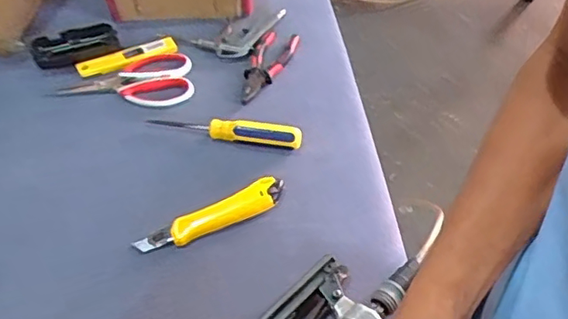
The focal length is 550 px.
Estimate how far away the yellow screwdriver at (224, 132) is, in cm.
69.1
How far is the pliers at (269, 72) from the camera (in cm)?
77.2
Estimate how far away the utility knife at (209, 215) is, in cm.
62.1
